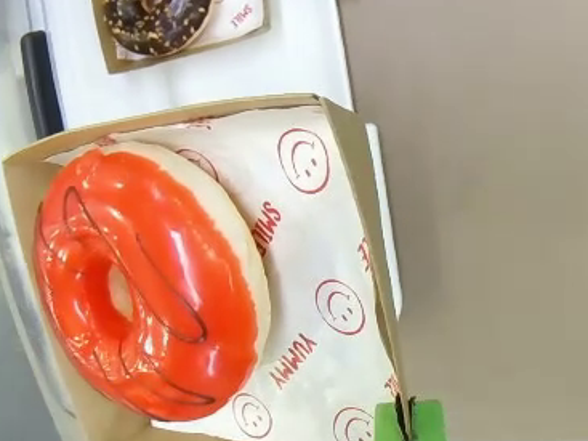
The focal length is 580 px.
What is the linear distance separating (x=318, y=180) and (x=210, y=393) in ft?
0.229

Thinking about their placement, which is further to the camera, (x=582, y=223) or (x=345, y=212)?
(x=582, y=223)

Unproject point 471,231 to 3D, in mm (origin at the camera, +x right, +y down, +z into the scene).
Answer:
(140, 8, 443)

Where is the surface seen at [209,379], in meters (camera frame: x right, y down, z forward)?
(-0.025, 0.046, 0.163)

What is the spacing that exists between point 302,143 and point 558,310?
36.9cm

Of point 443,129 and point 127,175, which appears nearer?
point 127,175

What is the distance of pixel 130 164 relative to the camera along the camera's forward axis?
159mm

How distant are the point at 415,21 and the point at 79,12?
28.5 cm

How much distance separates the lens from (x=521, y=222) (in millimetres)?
429

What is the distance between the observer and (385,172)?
17.52 inches

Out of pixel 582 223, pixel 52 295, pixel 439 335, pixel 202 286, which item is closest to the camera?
pixel 202 286

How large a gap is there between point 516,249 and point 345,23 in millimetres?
221

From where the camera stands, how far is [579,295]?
1.420 ft

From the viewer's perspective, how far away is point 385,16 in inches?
16.24

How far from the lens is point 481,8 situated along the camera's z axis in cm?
39.3

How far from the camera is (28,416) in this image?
6.469 ft

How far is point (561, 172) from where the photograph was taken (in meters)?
0.411

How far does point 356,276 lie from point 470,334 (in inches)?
13.36

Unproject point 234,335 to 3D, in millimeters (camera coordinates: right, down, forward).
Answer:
(-17, 32, 159)

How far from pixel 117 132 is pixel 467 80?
309 millimetres

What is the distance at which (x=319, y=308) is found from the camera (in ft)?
0.567

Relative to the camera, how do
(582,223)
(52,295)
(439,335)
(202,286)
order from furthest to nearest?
(439,335), (582,223), (52,295), (202,286)

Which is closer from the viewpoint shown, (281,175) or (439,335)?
(281,175)
